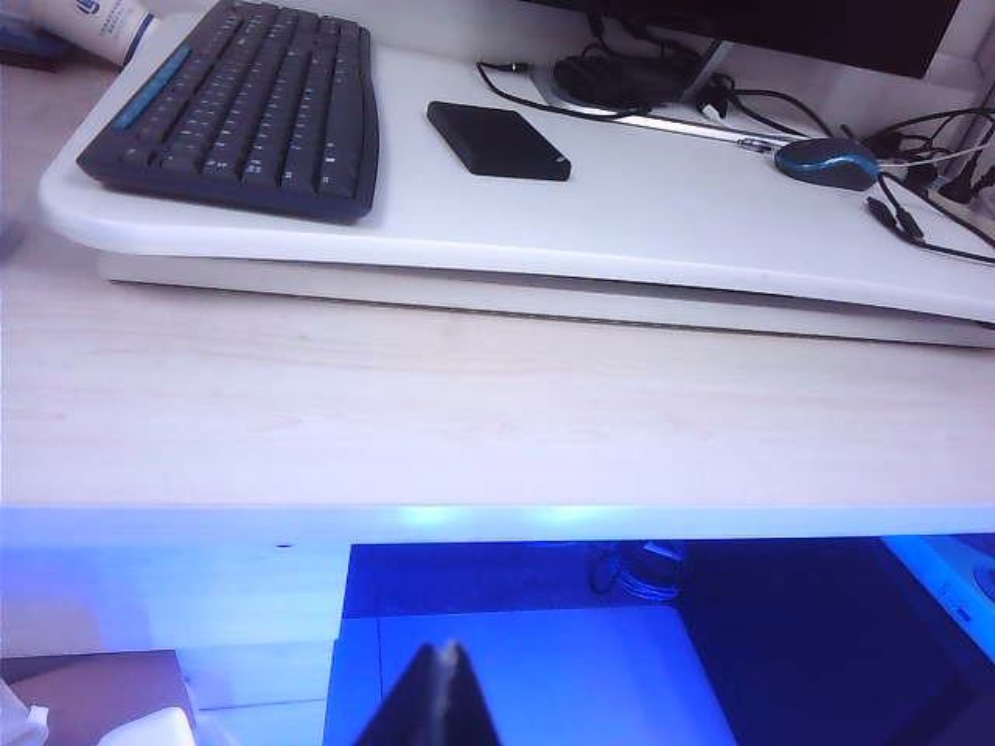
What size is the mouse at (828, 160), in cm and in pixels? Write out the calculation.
True size ≈ 9.1 cm
Endpoints: (777, 152), (878, 168)
Size in the image = √((878 - 777)² + (168 - 152)²) = 102 px
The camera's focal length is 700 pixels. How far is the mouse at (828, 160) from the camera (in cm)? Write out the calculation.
Depth = focal length · true size / size in the image = 700 · 9.1 / 102 = 62.5 cm
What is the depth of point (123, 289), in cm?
39.5
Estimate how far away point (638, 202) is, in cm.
52.3
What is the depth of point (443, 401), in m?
0.380
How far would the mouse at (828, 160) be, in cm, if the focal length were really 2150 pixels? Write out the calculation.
Depth = focal length · true size / size in the image = 2150 · 9.1 / 102 = 191.8 cm
